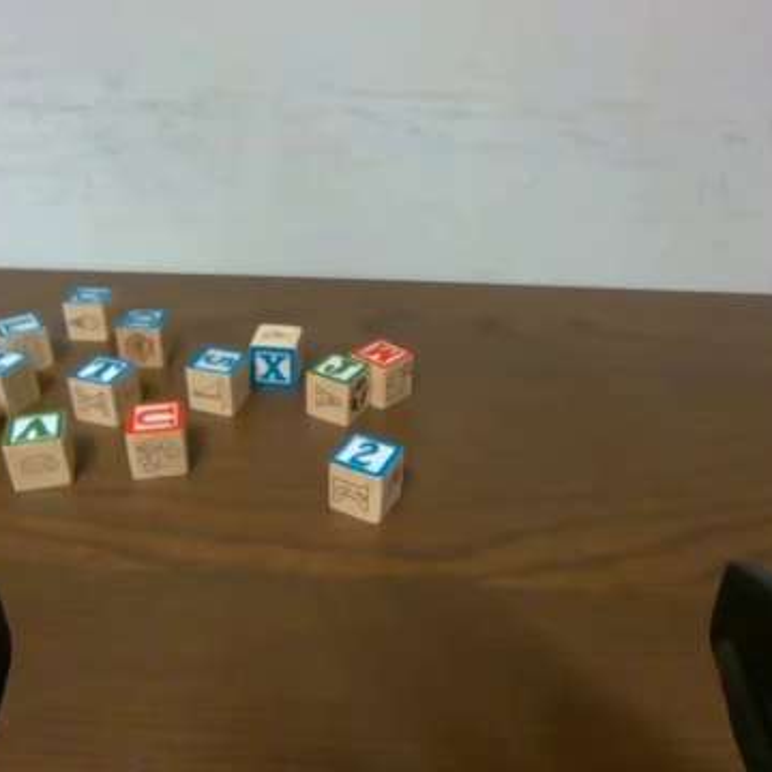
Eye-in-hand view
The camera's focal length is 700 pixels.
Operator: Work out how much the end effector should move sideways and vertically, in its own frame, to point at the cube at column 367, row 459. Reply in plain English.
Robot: The alignment correction needed for the cube at column 367, row 459 in the tool frame is 1.0 centimeters right and 10.8 centimeters down.
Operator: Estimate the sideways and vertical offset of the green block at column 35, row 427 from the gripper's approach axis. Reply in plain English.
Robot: Move the gripper 16.5 centimeters left and 10.3 centimeters down.
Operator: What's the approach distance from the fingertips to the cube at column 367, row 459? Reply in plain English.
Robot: About 22.8 centimeters.
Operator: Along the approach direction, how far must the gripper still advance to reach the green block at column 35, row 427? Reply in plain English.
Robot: The green block at column 35, row 427 is 25.0 centimeters ahead.
